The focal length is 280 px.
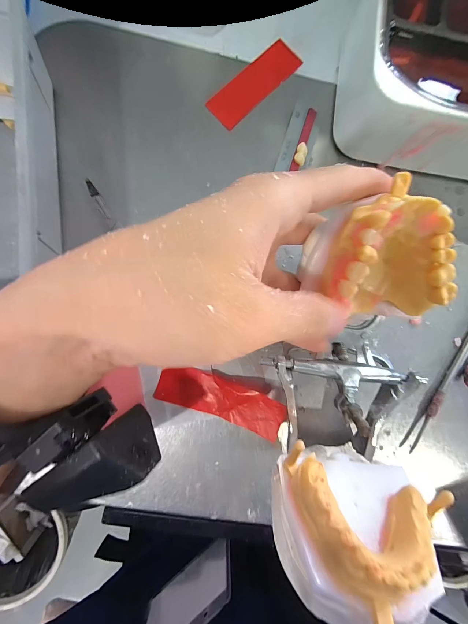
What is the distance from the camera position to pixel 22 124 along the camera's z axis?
0.128 metres

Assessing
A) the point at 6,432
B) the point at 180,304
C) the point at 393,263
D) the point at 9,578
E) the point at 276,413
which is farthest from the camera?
the point at 9,578

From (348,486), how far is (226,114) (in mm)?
251

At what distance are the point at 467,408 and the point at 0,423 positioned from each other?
28.4 cm

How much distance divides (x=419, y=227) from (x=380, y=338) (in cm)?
9.8

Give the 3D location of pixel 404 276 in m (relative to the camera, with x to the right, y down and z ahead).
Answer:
(0.085, -0.018, 0.141)

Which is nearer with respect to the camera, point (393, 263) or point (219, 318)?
point (219, 318)

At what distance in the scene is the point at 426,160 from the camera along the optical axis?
204 millimetres

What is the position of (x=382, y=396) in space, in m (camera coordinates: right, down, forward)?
(0.093, 0.052, 0.177)

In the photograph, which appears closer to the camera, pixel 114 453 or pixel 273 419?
pixel 114 453

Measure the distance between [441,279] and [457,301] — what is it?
110 millimetres

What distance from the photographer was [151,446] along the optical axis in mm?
135

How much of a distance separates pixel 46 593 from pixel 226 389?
85.7cm

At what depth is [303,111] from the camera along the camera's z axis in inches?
8.12

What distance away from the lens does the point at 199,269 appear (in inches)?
3.41

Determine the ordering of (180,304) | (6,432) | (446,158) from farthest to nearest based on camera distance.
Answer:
1. (446,158)
2. (6,432)
3. (180,304)

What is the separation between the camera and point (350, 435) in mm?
198

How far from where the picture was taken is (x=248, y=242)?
0.319 feet

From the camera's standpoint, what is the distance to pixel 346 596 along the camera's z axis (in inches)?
4.52

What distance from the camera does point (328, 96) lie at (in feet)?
0.705

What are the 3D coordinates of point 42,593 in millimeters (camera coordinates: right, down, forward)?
(-432, 634, 641)

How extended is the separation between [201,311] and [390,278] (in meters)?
0.110

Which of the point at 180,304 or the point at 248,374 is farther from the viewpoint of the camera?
the point at 248,374
